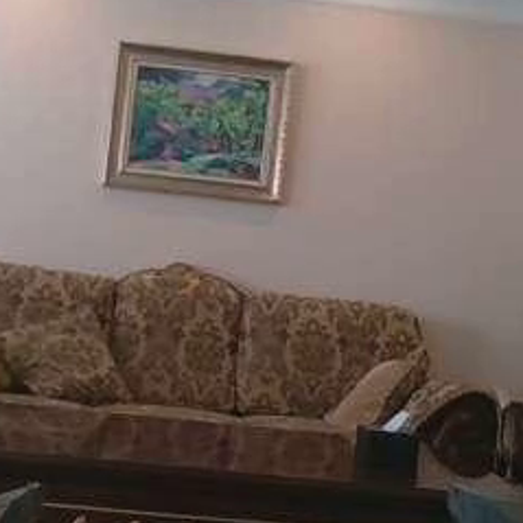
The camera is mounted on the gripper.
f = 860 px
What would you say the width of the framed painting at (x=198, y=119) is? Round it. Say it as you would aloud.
Seventy-nine centimetres.

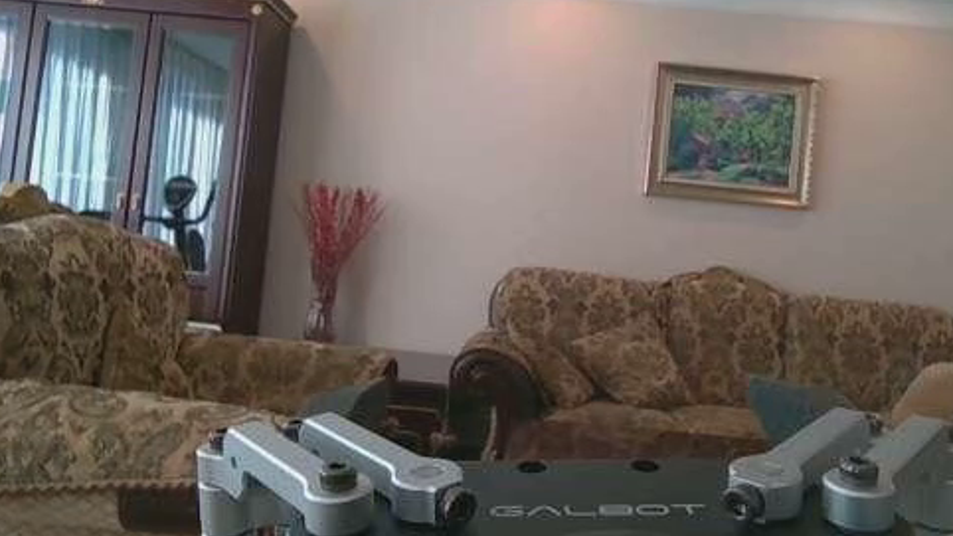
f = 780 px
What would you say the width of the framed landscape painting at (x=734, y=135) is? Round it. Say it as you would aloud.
Seventy-nine centimetres.

